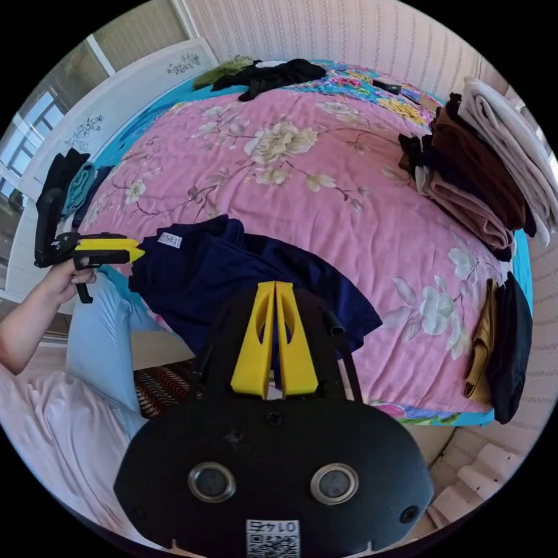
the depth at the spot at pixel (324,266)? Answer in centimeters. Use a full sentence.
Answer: The depth of the spot at pixel (324,266) is 21.6 centimeters.
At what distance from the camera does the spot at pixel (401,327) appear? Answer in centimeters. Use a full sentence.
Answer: Along the camera's viewing axis, the spot at pixel (401,327) is 19.9 centimeters out.
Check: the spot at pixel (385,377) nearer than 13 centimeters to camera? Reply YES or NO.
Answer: NO
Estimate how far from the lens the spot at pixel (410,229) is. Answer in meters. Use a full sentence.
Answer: The distance from the camera to the spot at pixel (410,229) is 0.230 meters.
